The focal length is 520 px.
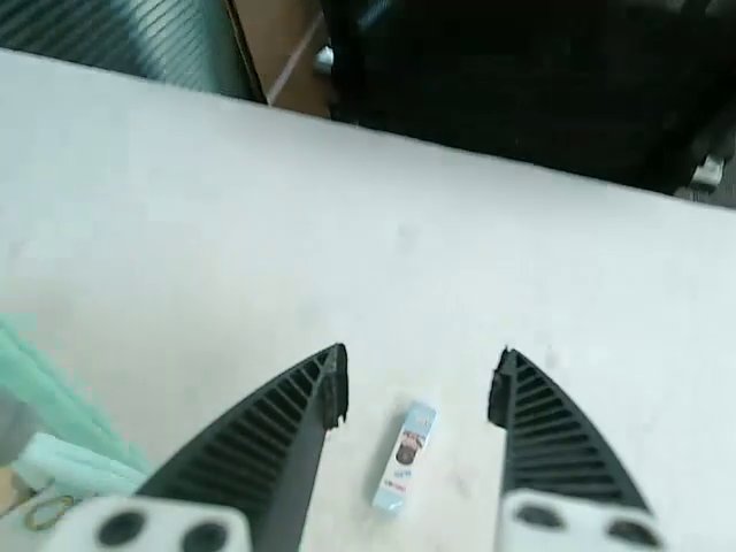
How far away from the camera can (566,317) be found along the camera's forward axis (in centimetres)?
35.3

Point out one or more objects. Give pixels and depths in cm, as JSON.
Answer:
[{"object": "white table", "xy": [346, 229], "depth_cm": 40.1}, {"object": "small pale-blue wrapped stick", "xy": [406, 455], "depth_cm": 28.6}]

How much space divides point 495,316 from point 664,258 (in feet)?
0.460

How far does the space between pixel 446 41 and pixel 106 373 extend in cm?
44.9

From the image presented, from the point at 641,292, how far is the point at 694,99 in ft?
0.828

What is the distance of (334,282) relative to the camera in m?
0.371

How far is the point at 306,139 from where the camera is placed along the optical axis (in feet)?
1.514

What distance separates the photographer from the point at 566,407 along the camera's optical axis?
0.105 metres

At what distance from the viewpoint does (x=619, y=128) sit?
0.554m

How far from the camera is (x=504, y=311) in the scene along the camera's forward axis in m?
0.356

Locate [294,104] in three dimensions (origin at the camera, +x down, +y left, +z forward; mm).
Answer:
(-448, 221, 1351)

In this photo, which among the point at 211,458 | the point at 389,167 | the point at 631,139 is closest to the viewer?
the point at 211,458

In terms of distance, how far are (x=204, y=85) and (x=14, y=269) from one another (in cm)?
93.9

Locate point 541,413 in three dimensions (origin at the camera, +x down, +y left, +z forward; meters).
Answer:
(0.028, -0.032, 0.105)

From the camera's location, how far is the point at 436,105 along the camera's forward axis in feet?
2.066

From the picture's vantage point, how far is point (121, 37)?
0.947 m

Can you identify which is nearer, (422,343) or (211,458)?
(211,458)

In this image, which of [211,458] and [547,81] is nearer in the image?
[211,458]
